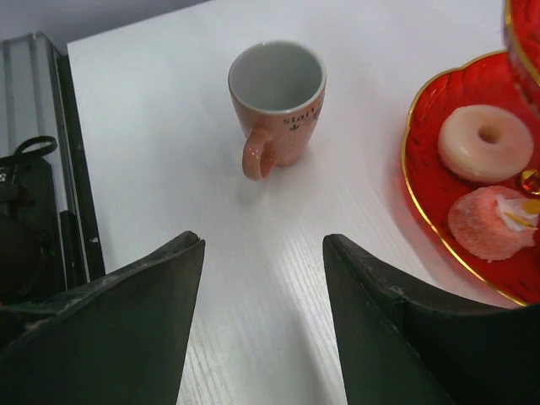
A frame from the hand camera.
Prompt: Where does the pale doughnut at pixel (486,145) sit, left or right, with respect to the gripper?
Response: Right.

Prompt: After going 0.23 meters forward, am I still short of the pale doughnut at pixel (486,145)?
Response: No.

